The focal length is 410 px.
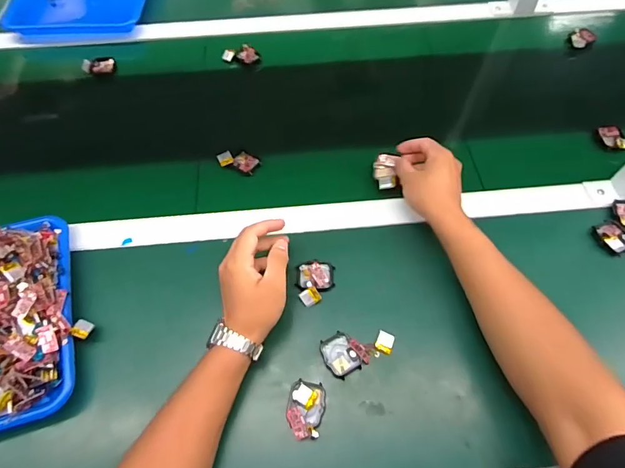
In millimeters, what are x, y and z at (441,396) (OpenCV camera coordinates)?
(139, 176, 439)

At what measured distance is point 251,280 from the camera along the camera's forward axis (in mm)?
418

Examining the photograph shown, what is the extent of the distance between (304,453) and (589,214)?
1.533 feet

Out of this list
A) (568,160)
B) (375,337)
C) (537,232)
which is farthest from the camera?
(568,160)

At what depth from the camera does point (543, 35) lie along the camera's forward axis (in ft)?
2.455

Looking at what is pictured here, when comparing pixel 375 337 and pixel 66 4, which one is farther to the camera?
pixel 66 4

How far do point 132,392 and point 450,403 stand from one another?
380 millimetres

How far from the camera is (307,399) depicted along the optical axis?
43.2cm

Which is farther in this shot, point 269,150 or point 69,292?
point 269,150

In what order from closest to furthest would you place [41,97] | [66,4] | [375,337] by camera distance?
[375,337] < [66,4] < [41,97]

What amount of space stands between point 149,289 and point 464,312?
0.395 metres

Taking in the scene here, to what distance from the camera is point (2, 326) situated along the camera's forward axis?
44.1 cm

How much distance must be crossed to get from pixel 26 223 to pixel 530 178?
802mm

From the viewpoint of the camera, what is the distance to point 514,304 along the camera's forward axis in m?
0.403

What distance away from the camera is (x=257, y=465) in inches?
16.06

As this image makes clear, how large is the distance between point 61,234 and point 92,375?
176 millimetres

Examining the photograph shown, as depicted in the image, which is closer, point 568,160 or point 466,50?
point 568,160

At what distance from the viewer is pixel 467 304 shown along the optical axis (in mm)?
460

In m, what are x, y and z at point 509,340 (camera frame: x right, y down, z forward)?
(0.195, 0.106, 0.403)

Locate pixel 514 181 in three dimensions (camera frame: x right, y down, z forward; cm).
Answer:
(38.8, -10.1, 78.3)

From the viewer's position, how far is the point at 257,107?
0.738 m

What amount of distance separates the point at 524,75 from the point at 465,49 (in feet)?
0.451

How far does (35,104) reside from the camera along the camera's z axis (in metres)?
1.252
